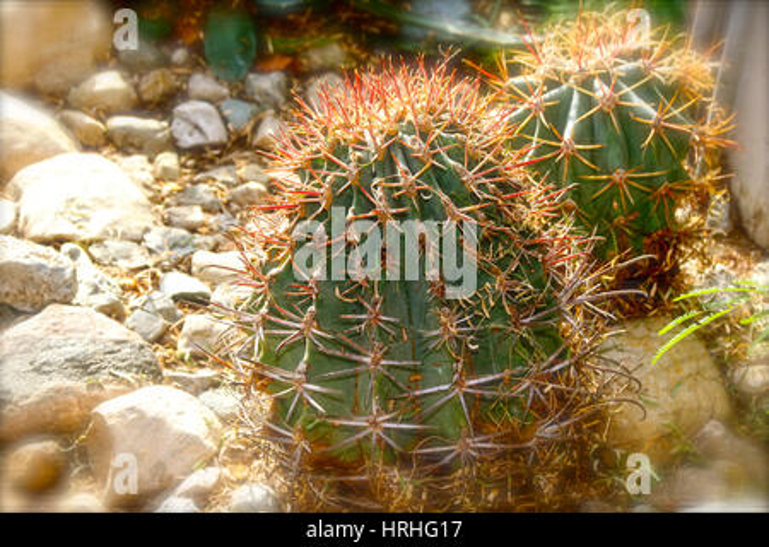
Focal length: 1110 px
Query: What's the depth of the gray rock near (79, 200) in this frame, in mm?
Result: Approx. 1206 mm.
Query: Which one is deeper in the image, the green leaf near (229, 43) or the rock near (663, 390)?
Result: The green leaf.
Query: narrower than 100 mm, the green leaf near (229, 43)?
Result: Yep.
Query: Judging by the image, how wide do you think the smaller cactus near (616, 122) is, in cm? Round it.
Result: Approx. 22 cm.
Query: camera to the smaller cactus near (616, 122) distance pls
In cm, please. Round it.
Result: Approx. 101 cm.
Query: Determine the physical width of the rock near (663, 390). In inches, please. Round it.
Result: Approx. 5 in.
